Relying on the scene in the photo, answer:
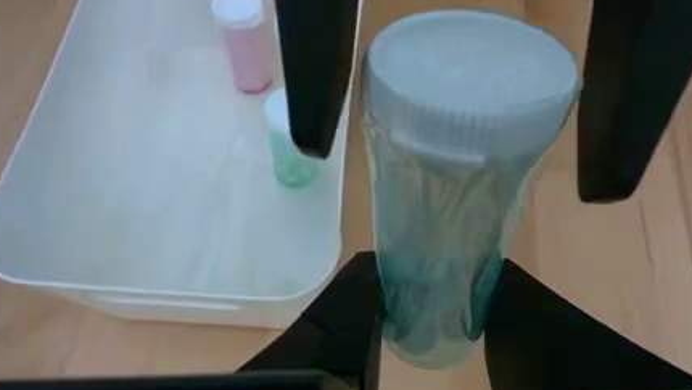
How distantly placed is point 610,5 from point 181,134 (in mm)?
288

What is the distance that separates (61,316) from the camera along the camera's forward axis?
280mm

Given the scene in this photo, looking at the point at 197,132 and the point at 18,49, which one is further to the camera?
the point at 18,49

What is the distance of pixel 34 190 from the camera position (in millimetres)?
237

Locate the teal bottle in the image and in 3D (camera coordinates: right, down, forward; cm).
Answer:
(469, 203), at (1.7, 0.1, 7.2)

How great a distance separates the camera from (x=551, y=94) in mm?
65

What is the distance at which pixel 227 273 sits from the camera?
286 mm

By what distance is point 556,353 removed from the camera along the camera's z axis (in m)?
0.063

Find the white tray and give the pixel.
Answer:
(148, 284)

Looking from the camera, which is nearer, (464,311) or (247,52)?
(464,311)

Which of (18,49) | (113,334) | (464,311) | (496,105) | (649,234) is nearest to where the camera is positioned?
(496,105)

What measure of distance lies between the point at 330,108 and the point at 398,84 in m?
0.026

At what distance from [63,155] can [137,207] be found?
0.058m

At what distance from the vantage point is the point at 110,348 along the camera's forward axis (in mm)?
272

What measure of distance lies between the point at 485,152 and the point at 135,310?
0.232 m

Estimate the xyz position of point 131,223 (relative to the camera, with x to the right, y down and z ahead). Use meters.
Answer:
(-0.119, 0.016, 0.301)

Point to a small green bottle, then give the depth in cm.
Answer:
(295, 171), 29.1 cm

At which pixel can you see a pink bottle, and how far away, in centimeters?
(245,39), 29.6 centimeters

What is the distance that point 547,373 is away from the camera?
6.3 cm

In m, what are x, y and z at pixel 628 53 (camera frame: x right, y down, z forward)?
(0.041, -0.021, 0.073)

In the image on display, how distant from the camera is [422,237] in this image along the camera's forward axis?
78 mm
